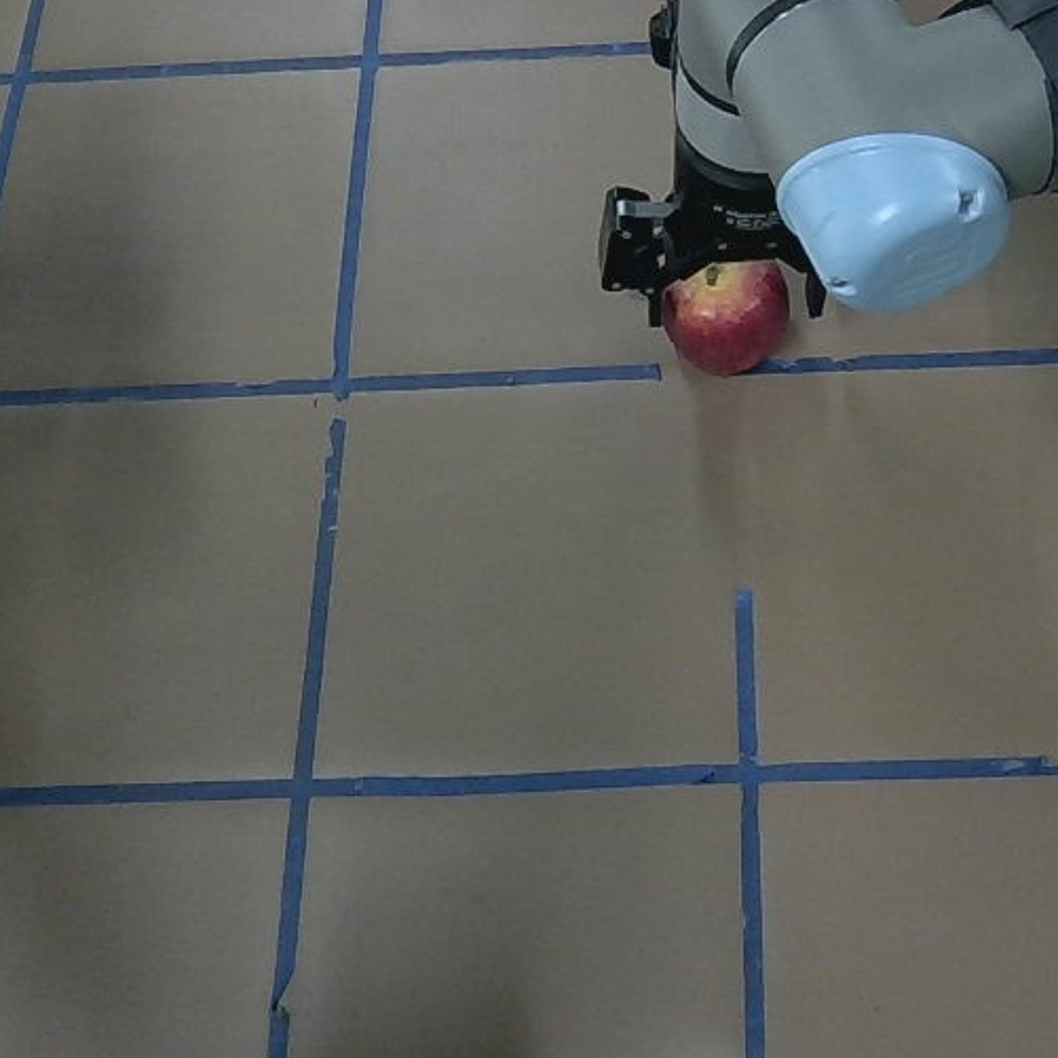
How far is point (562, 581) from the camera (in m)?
0.834
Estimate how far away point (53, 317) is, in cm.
92.5
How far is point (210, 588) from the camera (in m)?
0.845
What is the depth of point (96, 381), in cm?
90.0
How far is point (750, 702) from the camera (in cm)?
80.2
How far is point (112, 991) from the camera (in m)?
0.758
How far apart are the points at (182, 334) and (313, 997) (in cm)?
40.0
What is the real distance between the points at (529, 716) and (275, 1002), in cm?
18.8
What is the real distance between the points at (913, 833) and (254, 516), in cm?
41.6
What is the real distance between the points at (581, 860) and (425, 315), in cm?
34.1
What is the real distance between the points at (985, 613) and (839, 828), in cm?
14.2
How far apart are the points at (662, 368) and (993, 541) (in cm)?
22.0
